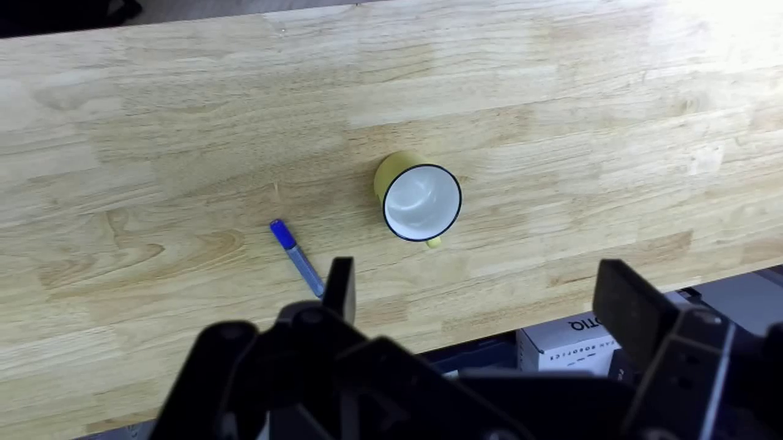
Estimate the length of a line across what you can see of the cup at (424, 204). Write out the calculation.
Physical size ≈ 11.3 cm
Endpoints: (374, 177), (455, 220)
Apparent size = √((455 - 374)² + (220 - 177)²) = 92 px
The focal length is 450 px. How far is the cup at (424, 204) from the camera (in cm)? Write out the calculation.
Depth = focal length × physical size / apparent size = 450 × 11.3 / 92 = 55.3 cm
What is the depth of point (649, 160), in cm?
68.0
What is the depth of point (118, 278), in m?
0.56
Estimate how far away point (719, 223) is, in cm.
77.1
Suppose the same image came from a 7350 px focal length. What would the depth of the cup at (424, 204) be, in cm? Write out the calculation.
Depth = focal length × physical size / apparent size = 7350 × 11.3 / 92 = 902.8 cm
